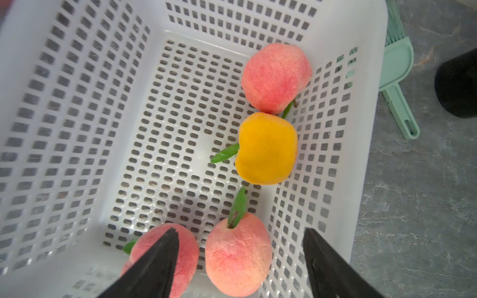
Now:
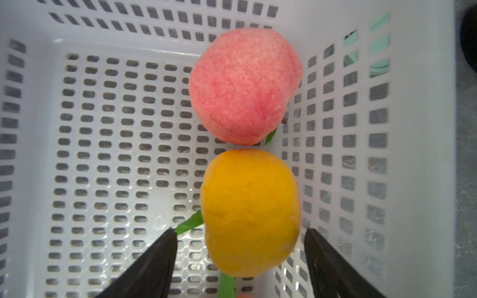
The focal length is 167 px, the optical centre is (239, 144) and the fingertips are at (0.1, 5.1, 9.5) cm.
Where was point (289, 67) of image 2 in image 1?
[303, 68]
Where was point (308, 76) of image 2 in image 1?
[315, 79]
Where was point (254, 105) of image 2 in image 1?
[281, 83]
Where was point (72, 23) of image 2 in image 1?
[179, 23]
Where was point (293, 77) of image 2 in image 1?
[305, 74]
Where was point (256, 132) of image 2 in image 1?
[279, 100]
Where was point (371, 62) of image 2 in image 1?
[347, 71]
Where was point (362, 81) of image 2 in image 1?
[342, 80]
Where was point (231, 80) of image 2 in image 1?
[271, 67]
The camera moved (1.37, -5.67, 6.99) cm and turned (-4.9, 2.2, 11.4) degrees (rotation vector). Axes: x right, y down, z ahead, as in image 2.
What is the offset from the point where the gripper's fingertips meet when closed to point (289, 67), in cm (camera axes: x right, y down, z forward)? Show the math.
Match in image 1: (303, 68)
Lens distortion: small, but non-square pixels can throw off triangulation
Depth by eye ≈ 9.5 cm
Right of the camera ≈ 2.8 cm
Down from the camera ≈ -4.1 cm
Offset = (right, down, depth) − fingertips = (2.8, -4.1, 9.5) − (0.1, 5.1, 9.5) = (2.7, -9.2, 0.0) cm
If I closed now, would that point be between the fingertips? no
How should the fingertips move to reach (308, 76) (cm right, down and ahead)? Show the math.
Match in image 1: (315, 79)
Lens distortion: small, but non-square pixels can throw off triangulation
Depth by eye ≈ 12.1 cm
Right of the camera ≈ 5.0 cm
Down from the camera ≈ -4.6 cm
Offset = (right, down, depth) − fingertips = (5.0, -4.6, 12.1) − (0.1, 5.1, 9.5) = (4.9, -9.7, 2.6) cm
If I closed now, would that point be between the fingertips? no
